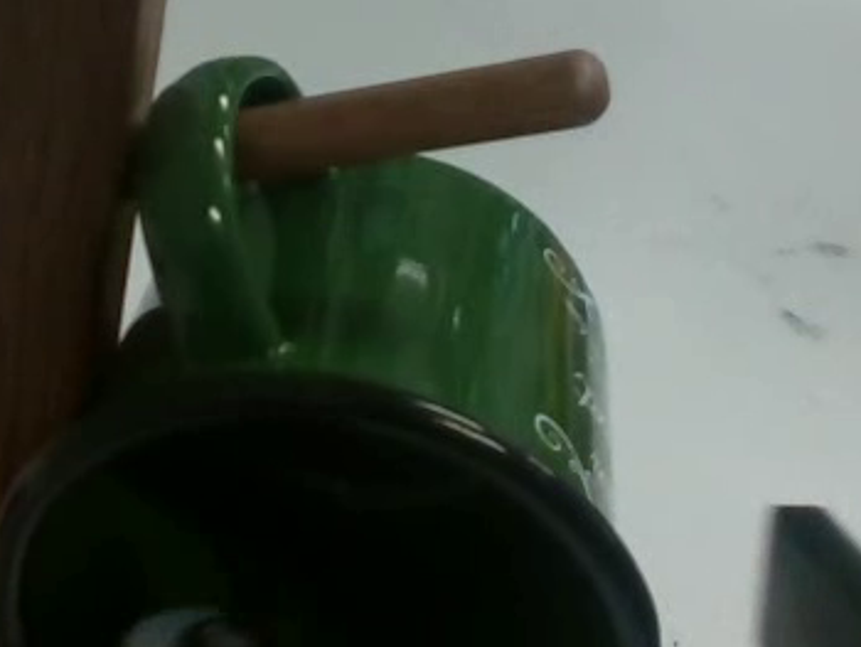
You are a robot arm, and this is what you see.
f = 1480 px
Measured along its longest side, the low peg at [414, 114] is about 4.8 cm.
